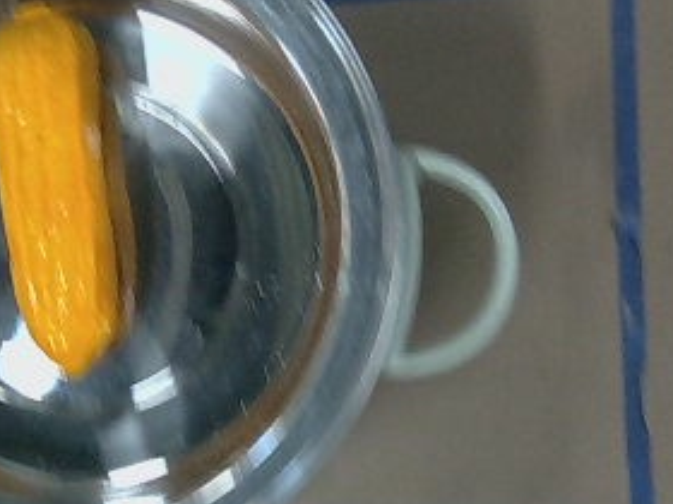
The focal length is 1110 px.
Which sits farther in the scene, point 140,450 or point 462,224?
point 462,224

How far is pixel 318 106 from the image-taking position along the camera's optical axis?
0.35 m

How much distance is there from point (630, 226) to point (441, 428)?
4.46 inches

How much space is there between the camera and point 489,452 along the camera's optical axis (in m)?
0.47

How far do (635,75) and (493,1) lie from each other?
0.213ft

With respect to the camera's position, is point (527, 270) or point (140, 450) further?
point (527, 270)

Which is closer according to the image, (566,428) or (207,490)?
(207,490)

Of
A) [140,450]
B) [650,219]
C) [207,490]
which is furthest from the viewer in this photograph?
[650,219]

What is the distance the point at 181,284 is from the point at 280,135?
0.247 feet

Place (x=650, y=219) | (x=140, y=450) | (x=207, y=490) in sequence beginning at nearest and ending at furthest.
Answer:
1. (x=207, y=490)
2. (x=140, y=450)
3. (x=650, y=219)

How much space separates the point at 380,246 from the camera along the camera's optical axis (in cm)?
33.7

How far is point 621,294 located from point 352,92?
0.18 m

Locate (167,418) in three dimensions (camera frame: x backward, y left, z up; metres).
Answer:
(-0.446, 0.069, -0.068)

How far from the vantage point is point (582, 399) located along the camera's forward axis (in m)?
0.47

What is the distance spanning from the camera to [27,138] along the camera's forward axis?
1.285 feet

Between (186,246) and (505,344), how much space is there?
0.14 meters

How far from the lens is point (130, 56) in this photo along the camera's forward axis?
1.407 ft

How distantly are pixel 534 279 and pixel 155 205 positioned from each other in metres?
0.16

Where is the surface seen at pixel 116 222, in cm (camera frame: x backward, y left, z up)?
(-41.2, 8.2, 1.1)

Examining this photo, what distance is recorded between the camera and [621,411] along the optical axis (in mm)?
470

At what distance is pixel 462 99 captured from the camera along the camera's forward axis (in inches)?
18.61

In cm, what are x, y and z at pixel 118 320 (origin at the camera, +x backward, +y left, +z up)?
(-41.4, 8.2, -2.6)

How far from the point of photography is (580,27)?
47.2cm
